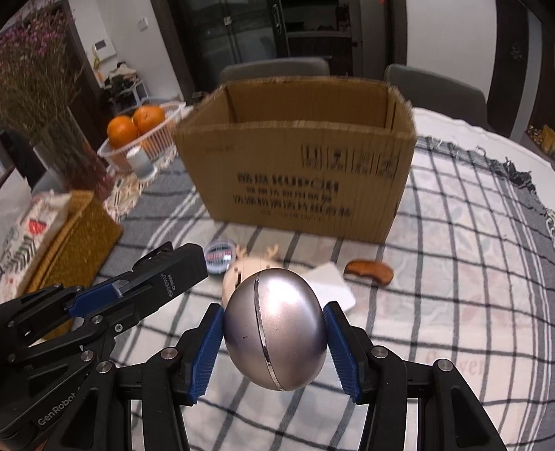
How far away does pixel (394, 395) sit from the point where this was shot? Approximately 4.8 cm
Camera distance of pixel (243, 87)? Approximately 28.8 cm
Pixel (457, 278) — depth? Approximately 21.6 cm
Does pixel (254, 114) fall at a range of less than 20 cm from the camera? No
Which one is more distant from the lens: pixel (294, 126) or pixel (365, 126)? Pixel (365, 126)
Pixel (294, 126) from pixel (254, 114), distance? Approximately 18.3 cm
Camera distance of pixel (207, 403)? Approximately 17.3 cm
